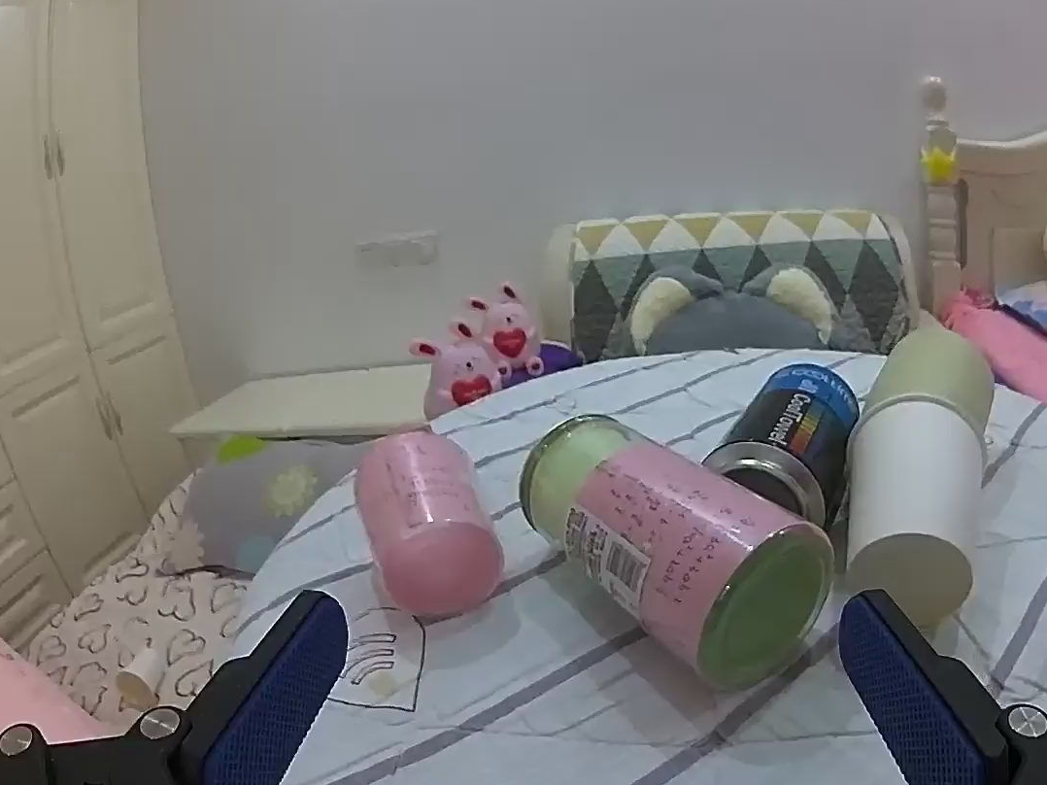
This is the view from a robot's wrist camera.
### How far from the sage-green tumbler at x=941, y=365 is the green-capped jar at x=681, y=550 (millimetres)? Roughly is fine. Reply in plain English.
Around 207mm.

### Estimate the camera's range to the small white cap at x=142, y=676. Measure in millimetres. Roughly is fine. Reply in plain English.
I'd estimate 689mm.

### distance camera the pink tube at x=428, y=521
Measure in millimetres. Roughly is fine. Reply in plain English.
Maybe 235mm.

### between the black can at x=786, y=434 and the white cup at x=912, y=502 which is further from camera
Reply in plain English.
The black can is the more distant one.

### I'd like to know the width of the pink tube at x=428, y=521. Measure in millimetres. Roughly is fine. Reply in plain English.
Looks like 52mm.

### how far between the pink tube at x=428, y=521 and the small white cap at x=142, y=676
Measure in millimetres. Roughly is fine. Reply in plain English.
Best guess: 866mm.

